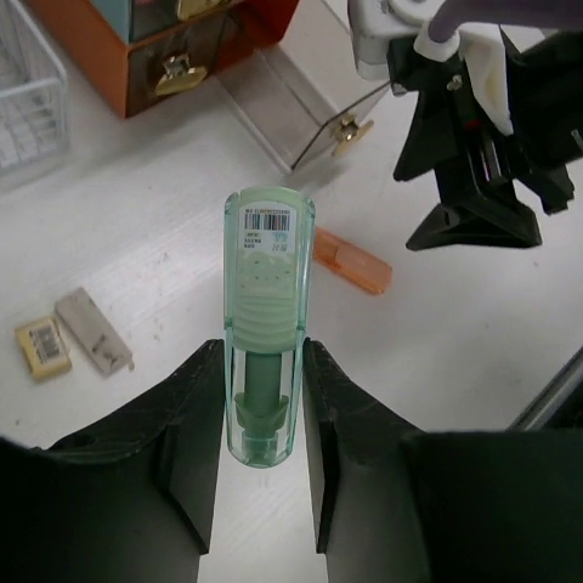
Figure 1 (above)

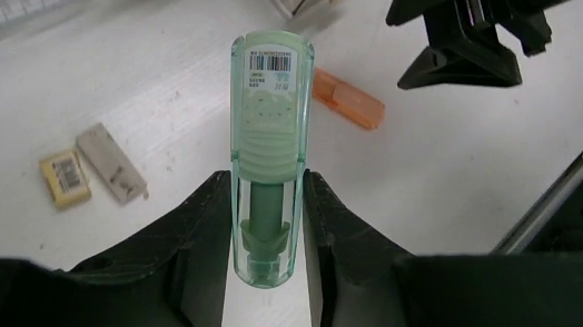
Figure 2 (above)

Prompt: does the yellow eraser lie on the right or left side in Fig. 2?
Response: left

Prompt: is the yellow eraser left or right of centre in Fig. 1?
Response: left

